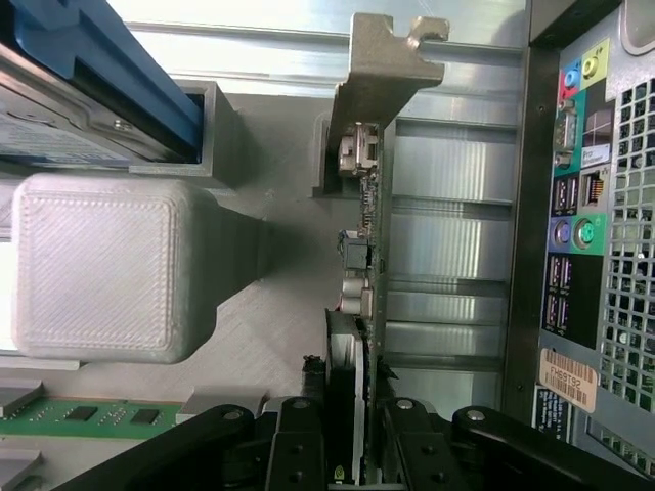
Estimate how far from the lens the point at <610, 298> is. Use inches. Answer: 5.9 in
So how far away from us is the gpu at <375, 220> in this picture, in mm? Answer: 132 mm
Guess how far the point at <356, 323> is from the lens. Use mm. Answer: 144 mm
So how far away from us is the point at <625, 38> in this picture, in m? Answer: 0.150 m
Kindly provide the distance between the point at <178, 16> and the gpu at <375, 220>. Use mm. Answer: 158 mm
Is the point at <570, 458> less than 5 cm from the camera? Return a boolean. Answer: False
